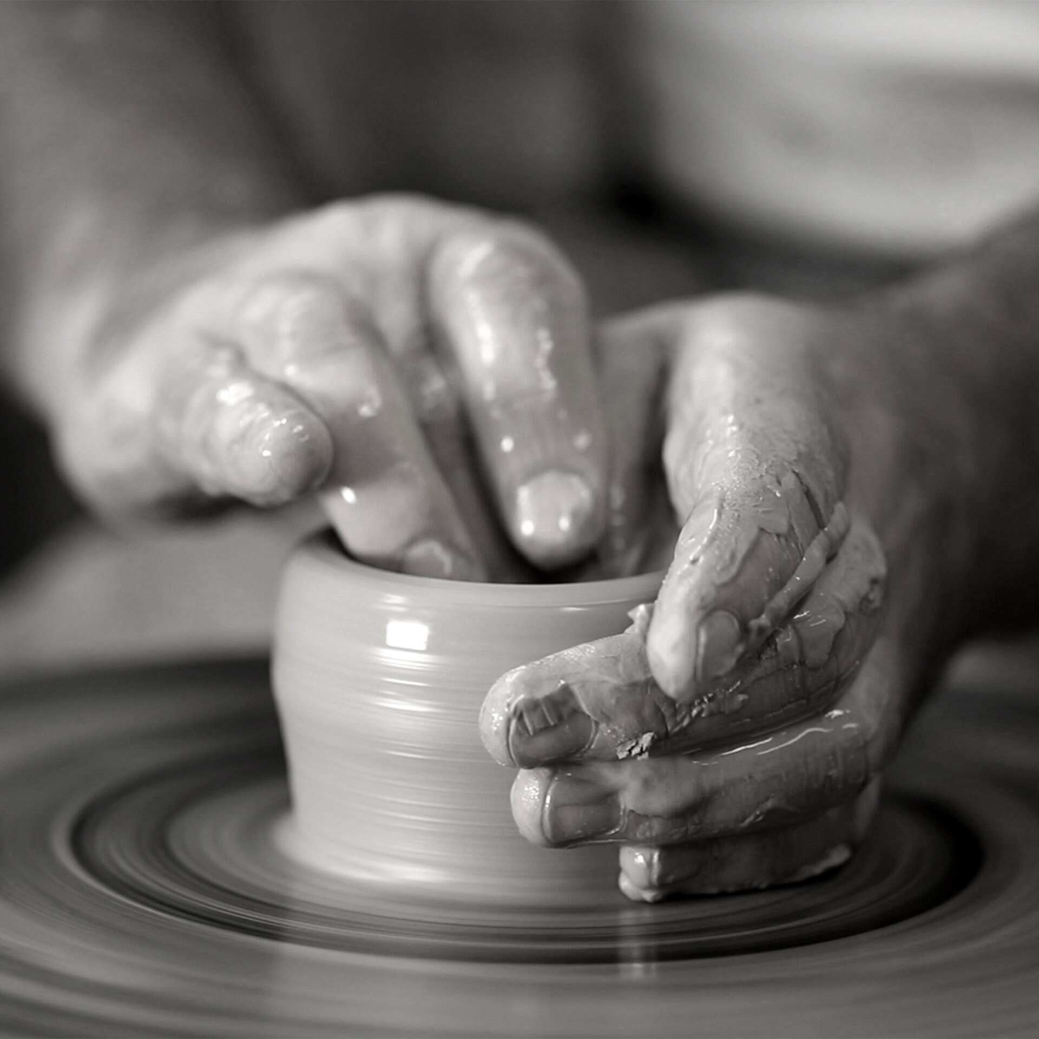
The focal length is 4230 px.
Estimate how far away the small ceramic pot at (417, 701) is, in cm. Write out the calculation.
Edge pixels: (278, 590), (659, 590)
True span ≈ 7.1 cm
Span in pixels = 659 - 278 = 381 px
Distance = focal length · true span / span in pixels = 4230 · 7.1 / 381 = 78.8 cm
